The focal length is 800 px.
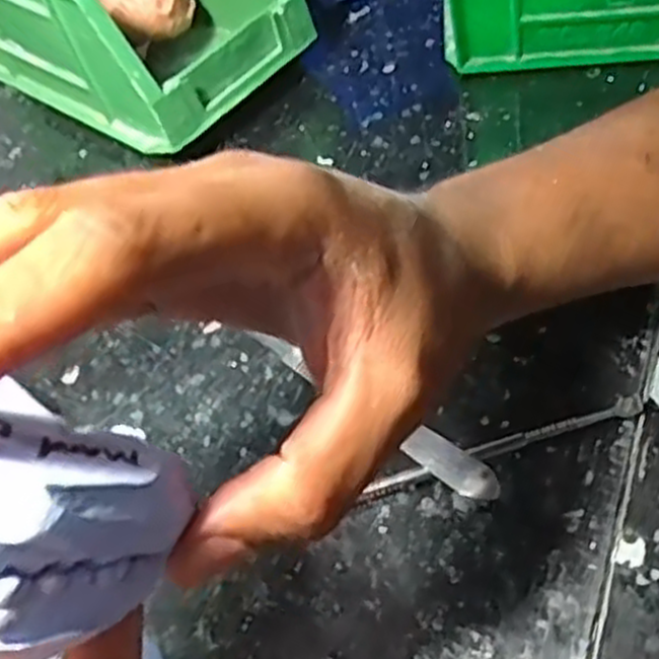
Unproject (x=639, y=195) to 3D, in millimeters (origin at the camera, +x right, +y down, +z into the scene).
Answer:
(101, -43, 245)

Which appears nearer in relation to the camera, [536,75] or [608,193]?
[608,193]

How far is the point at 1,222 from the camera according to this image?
0.171 m

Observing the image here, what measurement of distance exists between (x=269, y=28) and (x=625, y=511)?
279 millimetres

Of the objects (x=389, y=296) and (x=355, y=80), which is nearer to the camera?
(x=389, y=296)

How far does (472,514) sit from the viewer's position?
10.57 inches

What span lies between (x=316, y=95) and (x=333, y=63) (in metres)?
0.026

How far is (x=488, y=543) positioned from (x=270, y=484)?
109 millimetres

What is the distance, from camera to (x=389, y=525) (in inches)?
10.69

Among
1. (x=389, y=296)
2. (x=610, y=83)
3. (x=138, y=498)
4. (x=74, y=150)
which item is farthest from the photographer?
(x=74, y=150)

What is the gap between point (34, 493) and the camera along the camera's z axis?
0.150 metres

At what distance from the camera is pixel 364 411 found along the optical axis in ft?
0.611

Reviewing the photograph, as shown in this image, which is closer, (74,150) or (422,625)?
(422,625)

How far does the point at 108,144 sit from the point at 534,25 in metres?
0.215

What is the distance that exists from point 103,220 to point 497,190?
133 mm

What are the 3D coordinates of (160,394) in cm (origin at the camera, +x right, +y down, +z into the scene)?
(-6.1, 2.4, 32.6)

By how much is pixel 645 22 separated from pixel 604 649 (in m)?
0.290

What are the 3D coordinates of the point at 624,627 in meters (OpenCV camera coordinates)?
(0.090, 0.091, 0.236)

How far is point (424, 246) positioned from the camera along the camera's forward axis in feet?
0.685

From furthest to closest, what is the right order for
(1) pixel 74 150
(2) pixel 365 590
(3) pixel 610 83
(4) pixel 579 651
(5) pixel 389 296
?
(1) pixel 74 150 → (3) pixel 610 83 → (2) pixel 365 590 → (4) pixel 579 651 → (5) pixel 389 296

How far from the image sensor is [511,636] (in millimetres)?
241

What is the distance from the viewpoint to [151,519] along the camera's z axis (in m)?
0.167

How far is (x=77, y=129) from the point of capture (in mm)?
428
